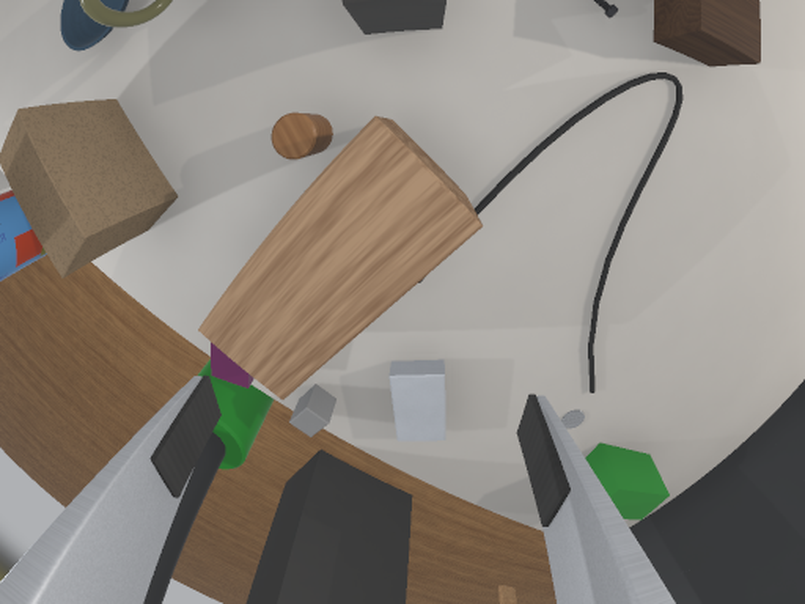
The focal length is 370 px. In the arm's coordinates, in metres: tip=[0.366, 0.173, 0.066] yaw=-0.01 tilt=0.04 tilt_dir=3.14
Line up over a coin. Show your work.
Coin: pixel (573, 419)
Going straight down, the gripper lands at: (386, 304)
Error right in the picture ≈ 0.157 m
Error up in the picture ≈ -0.141 m
Picture right, in the arm's axes = (cos(yaw), sin(yaw)) = (cos(-0.01), sin(-0.01)) = (1.000, -0.010)
Picture up, in the arm's axes = (-sin(yaw), cos(yaw)) = (0.010, 1.000)
Move = error right * picture right + error up * picture up = 0.157 * (1.000, -0.010) + (-0.141) * (0.010, 1.000) = (0.156, -0.143) m
Goal = tip + move = (0.366, 0.173) + (0.156, -0.143) = (0.522, 0.030) m
Distance to move = sqrt(0.156^2 + (-0.143)^2) = 0.212 m
Lined up before the move (within 0.02 m)? 0.212 >= 0.02, so no
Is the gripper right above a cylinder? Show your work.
Cylinder: pixel (301, 136)
Going straight down, the gripper lands at: (386, 304)
Error right in the picture ≈ -0.051 m
Error up in the picture ≈ 0.072 m
Picture right, in the arm's axes = (cos(yaw), sin(yaw)) = (cos(-0.01), sin(-0.01)) = (1.000, -0.010)
Picture up, in the arm's axes = (-sin(yaw), cos(yaw)) = (0.010, 1.000)
Move = error right * picture right + error up * picture up = -0.051 * (1.000, -0.010) + 0.072 * (0.010, 1.000) = (-0.050, 0.073) m
Goal = tip + move = (0.366, 0.173) + (-0.050, 0.073) = (0.316, 0.246) m
Distance to move = sqrt((-0.050)^2 + 0.073^2) = 0.088 m
Lined up (within 0.02 m)? 0.088 >= 0.02, so no
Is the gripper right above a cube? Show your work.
Cube: pixel (709, 32)
Going straight down, the gripper lands at: (386, 304)
Error right in the picture ≈ 0.164 m
Error up in the picture ≈ 0.161 m
Picture right, in the arm's axes = (cos(yaw), sin(yaw)) = (cos(-0.01), sin(-0.01)) = (1.000, -0.010)
Picture up, in the arm's axes = (-sin(yaw), cos(yaw)) = (0.010, 1.000)
Move = error right * picture right + error up * picture up = 0.164 * (1.000, -0.010) + 0.161 * (0.010, 1.000) = (0.166, 0.159) m
Goal = tip + move = (0.366, 0.173) + (0.166, 0.159) = (0.532, 0.332) m
Distance to move = sqrt(0.166^2 + 0.159^2) = 0.230 m
Lined up (within 0.02 m)? 0.230 >= 0.02, so no
